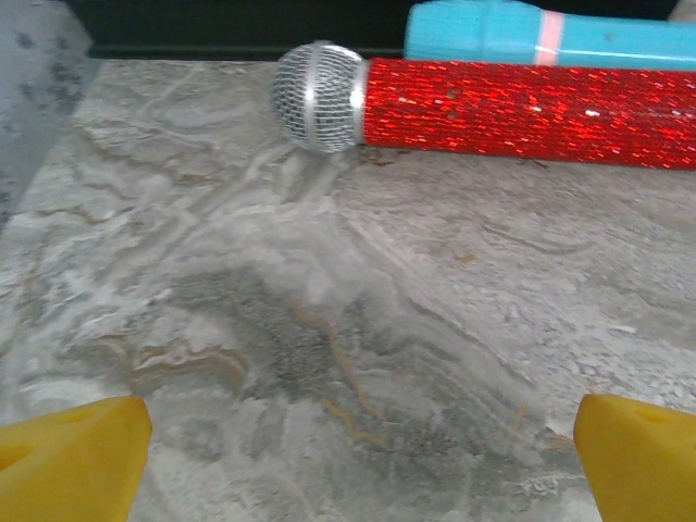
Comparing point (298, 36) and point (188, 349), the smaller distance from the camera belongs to point (188, 349).
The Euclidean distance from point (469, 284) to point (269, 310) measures 9cm.
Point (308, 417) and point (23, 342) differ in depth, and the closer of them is point (308, 417).
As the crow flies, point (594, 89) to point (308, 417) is 18cm.
